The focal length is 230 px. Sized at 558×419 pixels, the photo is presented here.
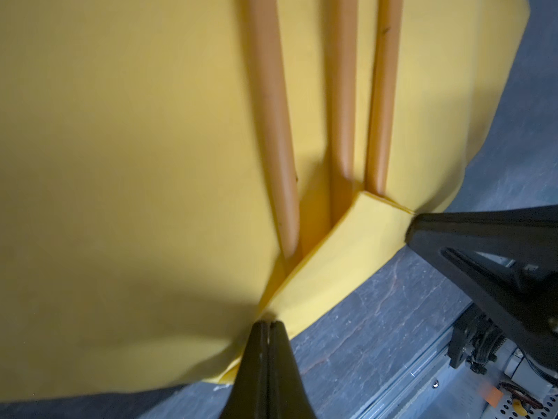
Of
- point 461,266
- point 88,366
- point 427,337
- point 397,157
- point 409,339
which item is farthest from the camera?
point 427,337

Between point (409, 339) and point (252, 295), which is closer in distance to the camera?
point (252, 295)

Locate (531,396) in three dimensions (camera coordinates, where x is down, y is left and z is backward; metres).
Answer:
(0.379, -0.545, -0.547)

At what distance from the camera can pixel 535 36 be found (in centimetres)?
14.8

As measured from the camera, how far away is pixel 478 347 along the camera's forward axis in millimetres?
281

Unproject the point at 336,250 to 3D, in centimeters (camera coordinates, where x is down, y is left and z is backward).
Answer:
(1.5, -2.2, -9.3)

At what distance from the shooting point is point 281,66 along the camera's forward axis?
6.1 cm

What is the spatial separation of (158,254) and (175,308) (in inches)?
0.75

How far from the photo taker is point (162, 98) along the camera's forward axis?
5.2 cm

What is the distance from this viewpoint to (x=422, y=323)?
203 mm

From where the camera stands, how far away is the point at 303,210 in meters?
0.09

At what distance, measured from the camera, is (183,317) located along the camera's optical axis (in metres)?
0.07

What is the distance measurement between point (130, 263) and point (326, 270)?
2.73 inches

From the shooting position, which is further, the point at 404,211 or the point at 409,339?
the point at 409,339

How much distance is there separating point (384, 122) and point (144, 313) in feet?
0.33

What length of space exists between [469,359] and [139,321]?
40.5cm

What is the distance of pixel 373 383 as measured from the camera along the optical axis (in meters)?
0.19

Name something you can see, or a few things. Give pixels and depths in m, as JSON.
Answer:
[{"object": "paper napkin", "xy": [91, 163], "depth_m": 0.050}, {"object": "utensils", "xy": [343, 108], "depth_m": 0.077}]
